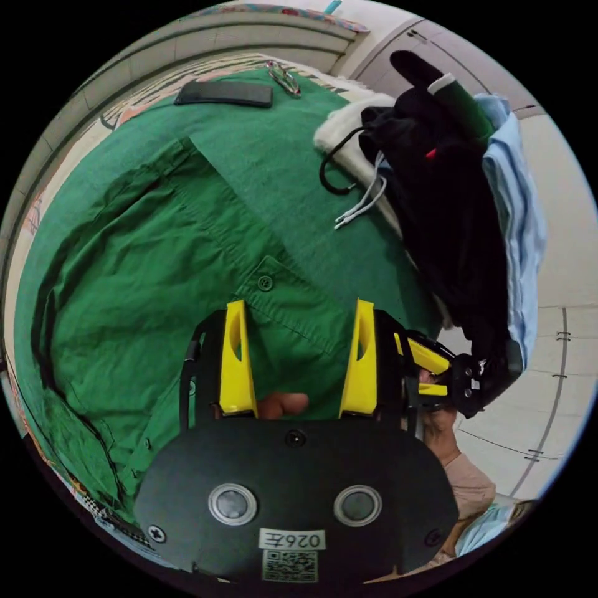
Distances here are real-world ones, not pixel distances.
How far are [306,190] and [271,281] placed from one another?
0.493 ft

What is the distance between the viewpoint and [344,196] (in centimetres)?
24.9

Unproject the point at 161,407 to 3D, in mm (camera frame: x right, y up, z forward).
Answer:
(-185, -133, 160)

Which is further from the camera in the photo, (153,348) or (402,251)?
(402,251)

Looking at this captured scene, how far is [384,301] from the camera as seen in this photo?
26.4 centimetres

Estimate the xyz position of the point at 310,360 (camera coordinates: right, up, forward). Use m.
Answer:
(0.010, -0.070, 0.216)

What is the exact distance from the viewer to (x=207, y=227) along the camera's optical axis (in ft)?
0.611

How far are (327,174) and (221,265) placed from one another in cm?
22.2

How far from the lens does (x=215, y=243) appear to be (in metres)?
0.189

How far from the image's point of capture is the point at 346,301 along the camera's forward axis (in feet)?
0.796

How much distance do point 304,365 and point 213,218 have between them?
0.218 meters

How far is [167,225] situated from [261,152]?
179mm

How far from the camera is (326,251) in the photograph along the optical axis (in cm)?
23.6

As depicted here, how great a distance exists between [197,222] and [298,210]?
13.5 cm

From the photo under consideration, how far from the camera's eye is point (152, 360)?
161mm

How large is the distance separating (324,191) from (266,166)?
0.098 m

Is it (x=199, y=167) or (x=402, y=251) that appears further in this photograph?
(x=402, y=251)

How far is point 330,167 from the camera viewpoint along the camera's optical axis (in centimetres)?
24.1

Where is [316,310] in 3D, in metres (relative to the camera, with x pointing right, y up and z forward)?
(0.018, -0.007, 0.226)

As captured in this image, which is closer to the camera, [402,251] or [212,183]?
[212,183]

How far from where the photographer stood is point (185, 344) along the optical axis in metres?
0.174
